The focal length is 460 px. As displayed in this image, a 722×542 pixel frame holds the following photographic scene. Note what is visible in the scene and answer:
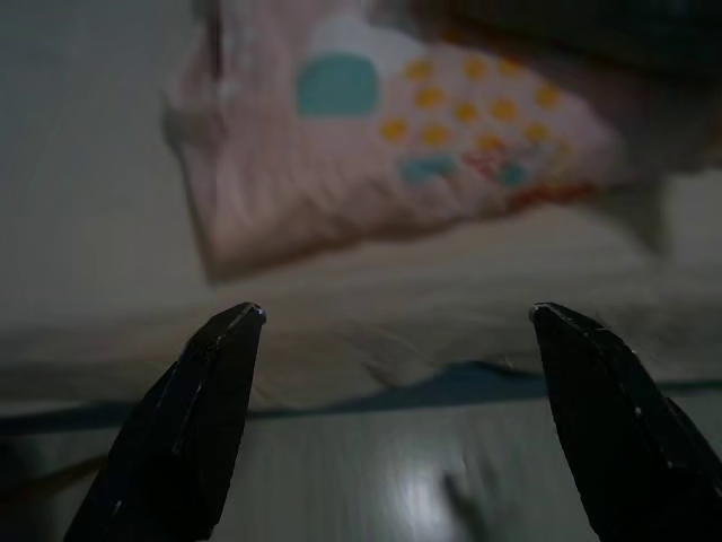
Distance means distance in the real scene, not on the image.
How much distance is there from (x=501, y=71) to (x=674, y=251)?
219mm

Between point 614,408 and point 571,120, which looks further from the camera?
point 571,120

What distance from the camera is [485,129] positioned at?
0.317 m

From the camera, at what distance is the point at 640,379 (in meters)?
0.078

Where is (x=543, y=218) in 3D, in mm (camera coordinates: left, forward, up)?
(-146, 377, 42)

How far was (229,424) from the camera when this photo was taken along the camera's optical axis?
0.288ft

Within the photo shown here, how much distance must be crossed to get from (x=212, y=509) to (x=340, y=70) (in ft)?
0.935

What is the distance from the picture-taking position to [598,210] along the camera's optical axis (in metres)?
0.382

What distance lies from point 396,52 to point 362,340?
0.752 feet

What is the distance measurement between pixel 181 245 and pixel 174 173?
0.239 feet

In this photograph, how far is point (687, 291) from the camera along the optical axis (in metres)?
0.405

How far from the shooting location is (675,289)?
0.402 m

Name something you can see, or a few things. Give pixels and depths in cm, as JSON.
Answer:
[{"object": "pink pillow", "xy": [395, 148], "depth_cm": 30.8}]

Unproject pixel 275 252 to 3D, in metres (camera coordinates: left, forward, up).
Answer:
(0.068, 0.352, 0.014)

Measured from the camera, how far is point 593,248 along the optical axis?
37.7 cm

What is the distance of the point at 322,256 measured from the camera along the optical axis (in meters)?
0.359
